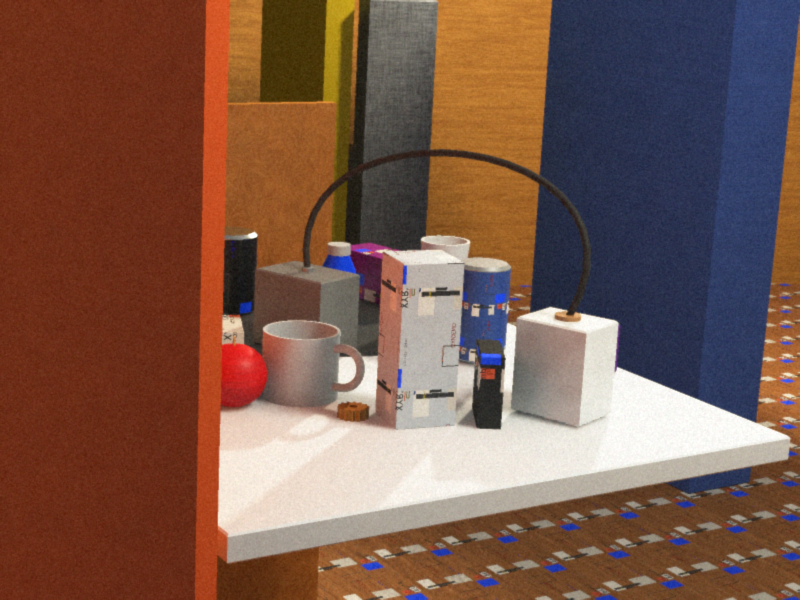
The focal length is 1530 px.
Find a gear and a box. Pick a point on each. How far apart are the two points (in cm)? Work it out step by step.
Gear: at (353, 411), depth ≈ 162.9 cm
Box: at (419, 338), depth ≈ 159.7 cm
Difference in the image plane ≈ 10.5 cm
Depth difference = 162.9 − 159.7 = 3.2 cm
Total distance = √(difference in the image plane² + depth difference²) = √(10.5² + 3.2²) = 11.0 cm
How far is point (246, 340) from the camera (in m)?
1.927
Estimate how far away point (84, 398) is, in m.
1.491
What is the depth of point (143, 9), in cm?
128.8
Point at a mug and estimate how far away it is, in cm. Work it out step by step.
Pixel: (305, 363)
Edge pixels: (265, 362), (364, 365)
Apparent size = √((364 − 265)² + (365 − 362)²) = 99 px
True size ≈ 10.9 cm
Distance = focal length × true size / apparent size = 1530 × 10.9 / 99 = 168.5 cm
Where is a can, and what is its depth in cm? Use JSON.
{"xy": [483, 304], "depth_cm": 184.6}
